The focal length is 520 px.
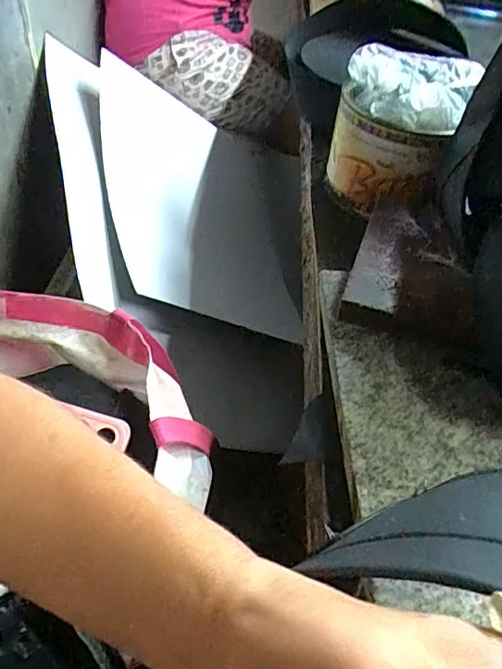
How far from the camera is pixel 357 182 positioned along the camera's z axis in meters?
0.538

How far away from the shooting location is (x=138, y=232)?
954 millimetres

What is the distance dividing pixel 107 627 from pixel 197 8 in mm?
1176

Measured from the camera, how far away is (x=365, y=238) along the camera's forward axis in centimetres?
46.3

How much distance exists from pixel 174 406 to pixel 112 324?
92 mm

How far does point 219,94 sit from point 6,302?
32.13 inches

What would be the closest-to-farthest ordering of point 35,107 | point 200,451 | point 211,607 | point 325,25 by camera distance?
point 211,607, point 200,451, point 325,25, point 35,107

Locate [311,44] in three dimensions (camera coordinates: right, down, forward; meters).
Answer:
(0.081, -0.390, 0.702)

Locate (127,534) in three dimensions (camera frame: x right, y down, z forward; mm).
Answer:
(-45, 72, 189)

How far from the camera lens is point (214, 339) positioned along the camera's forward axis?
0.755 m

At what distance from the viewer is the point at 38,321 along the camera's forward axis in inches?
18.99

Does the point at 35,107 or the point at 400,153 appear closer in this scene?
the point at 400,153

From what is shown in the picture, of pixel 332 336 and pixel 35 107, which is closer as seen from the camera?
pixel 332 336

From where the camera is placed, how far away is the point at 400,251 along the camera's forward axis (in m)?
0.453

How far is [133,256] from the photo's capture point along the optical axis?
3.267ft

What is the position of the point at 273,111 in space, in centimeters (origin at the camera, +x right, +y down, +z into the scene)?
(5.0, -49.3, 115.6)

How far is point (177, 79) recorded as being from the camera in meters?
1.077

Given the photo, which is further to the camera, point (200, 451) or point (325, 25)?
point (325, 25)

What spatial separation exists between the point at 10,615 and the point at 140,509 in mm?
207

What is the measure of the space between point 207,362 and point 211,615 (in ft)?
2.017

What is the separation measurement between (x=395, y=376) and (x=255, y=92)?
37.34 inches

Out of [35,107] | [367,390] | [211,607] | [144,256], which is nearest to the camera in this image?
[211,607]

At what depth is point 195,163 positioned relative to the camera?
0.906 meters
